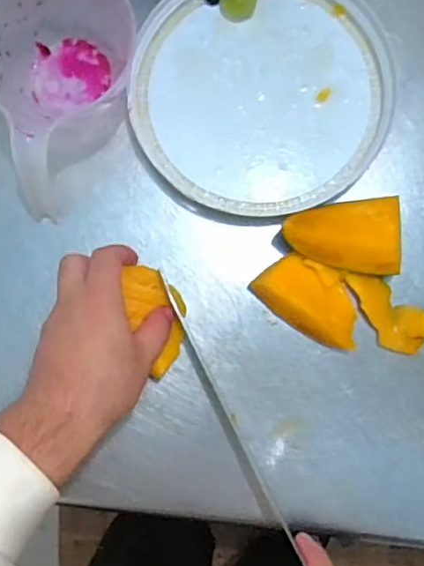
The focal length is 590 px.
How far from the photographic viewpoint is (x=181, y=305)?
0.46 m

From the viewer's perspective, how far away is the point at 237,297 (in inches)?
18.22

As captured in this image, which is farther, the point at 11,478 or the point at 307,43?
the point at 307,43

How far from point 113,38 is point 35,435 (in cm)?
30.9

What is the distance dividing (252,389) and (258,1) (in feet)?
1.02

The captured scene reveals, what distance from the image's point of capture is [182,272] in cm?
46.3

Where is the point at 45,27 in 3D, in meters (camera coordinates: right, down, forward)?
(-0.135, -0.207, 0.468)

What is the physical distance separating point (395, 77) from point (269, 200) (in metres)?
0.14

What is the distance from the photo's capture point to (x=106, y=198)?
0.47 metres

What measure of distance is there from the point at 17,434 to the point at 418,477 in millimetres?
295

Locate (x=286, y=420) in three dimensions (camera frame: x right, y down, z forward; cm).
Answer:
(5.6, 10.4, 45.6)

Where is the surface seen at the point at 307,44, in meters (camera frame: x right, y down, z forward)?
(0.077, -0.194, 0.480)

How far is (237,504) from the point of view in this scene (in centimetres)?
44.9

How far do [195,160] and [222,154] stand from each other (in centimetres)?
2.2

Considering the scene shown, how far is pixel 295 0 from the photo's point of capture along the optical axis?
0.48 m

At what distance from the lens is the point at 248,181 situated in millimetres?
469

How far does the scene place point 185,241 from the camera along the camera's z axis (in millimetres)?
466

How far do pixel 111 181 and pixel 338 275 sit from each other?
19.4 cm

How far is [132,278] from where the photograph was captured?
0.44m

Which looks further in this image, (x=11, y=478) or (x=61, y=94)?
(x=61, y=94)
